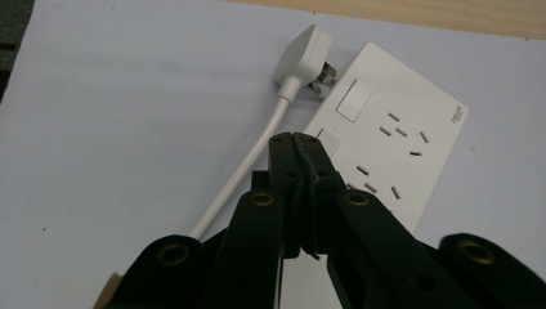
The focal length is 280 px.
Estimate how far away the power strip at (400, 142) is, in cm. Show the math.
Physical size ≈ 8.4 cm
Endpoints: (330, 93), (441, 171)
Size in pixels = √((441 − 330)² + (171 − 93)²) = 136 px
Distance from the camera = focal length × physical size / size in pixels = 280 × 8.4 / 136 = 17.3 cm
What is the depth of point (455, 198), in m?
0.19
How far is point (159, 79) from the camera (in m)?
0.19
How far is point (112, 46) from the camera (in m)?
0.19
